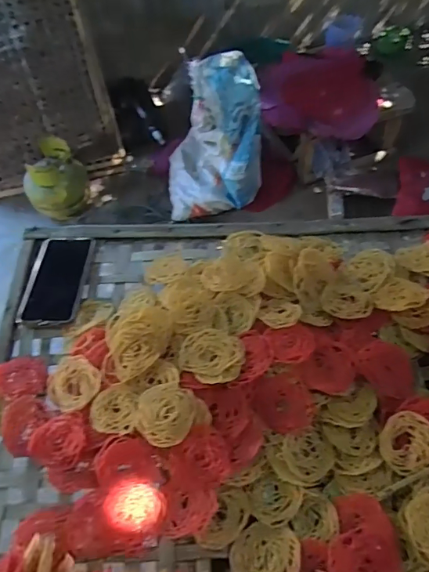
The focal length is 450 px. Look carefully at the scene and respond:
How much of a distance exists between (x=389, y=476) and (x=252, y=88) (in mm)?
1387

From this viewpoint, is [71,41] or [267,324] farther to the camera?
[71,41]

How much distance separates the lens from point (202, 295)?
57.6 centimetres

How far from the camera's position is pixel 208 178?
6.333 feet

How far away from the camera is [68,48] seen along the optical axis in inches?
76.99

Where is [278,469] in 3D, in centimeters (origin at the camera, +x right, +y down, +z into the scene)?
(6.7, 19.2, 46.8)

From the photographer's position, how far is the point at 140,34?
2.39 m

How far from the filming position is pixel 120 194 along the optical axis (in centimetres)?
214.1

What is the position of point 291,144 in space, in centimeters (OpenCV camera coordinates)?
(37.1, -68.0, 215.8)

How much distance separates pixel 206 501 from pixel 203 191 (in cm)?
158.4

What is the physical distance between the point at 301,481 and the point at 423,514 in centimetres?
11.7

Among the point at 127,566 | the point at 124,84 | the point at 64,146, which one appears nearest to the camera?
the point at 127,566

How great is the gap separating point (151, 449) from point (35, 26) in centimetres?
201.9

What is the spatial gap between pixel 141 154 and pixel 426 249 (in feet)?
6.16

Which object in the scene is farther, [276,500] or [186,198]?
[186,198]

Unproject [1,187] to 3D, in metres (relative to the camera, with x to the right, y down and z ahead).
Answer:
(-0.996, -0.458, 2.093)

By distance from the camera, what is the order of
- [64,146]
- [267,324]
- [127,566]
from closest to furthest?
1. [127,566]
2. [267,324]
3. [64,146]

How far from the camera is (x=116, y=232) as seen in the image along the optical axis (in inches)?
27.21

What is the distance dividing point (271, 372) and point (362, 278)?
0.20 meters

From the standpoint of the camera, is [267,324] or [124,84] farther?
[124,84]

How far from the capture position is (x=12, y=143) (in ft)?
6.66

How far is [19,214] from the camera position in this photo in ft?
6.96

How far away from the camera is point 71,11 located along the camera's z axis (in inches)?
74.74
